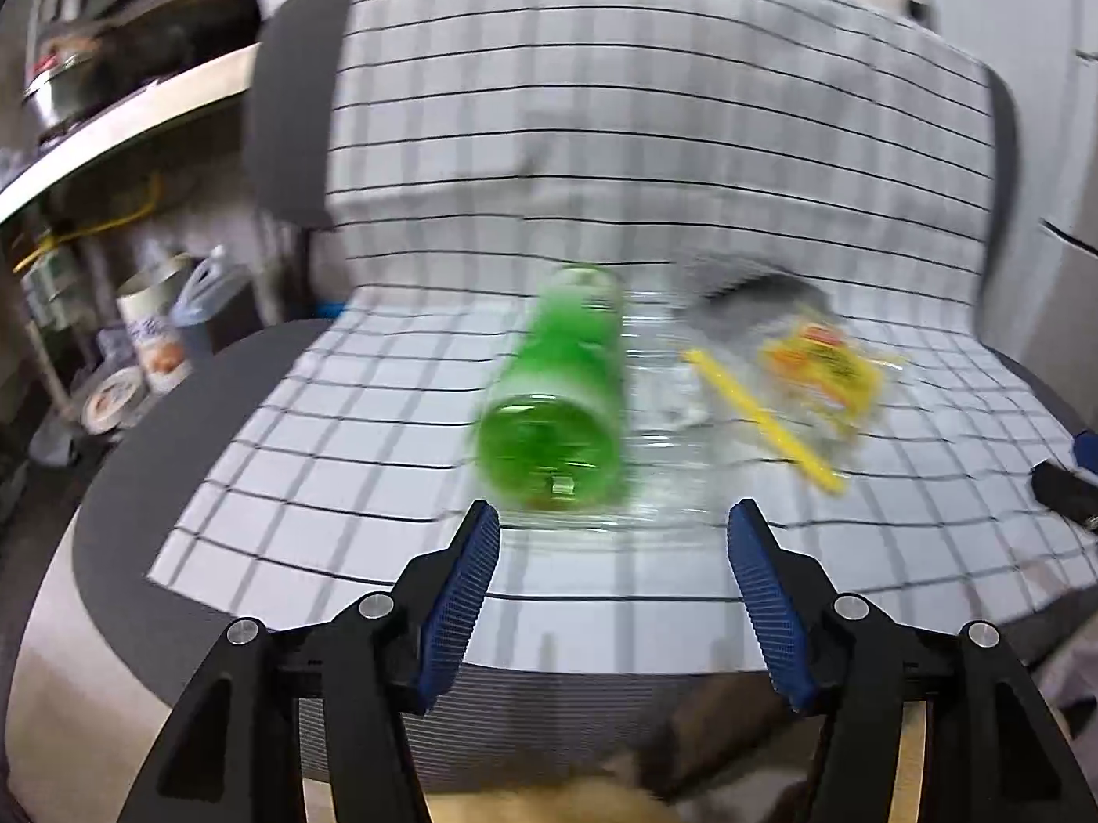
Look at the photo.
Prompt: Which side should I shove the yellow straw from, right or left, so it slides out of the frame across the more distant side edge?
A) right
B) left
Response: A)

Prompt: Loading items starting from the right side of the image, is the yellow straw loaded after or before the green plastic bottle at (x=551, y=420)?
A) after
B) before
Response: B)

